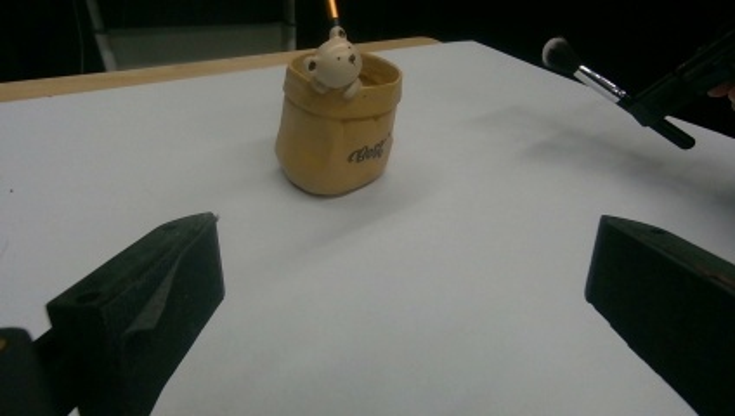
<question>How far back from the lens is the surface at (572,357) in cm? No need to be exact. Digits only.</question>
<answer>19</answer>
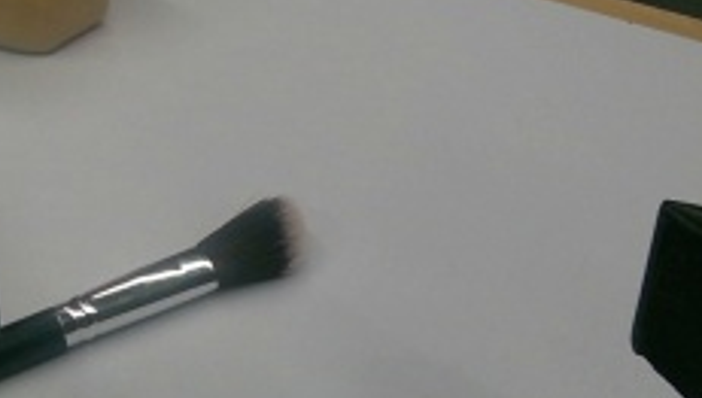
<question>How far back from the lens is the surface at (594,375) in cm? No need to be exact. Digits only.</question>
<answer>20</answer>
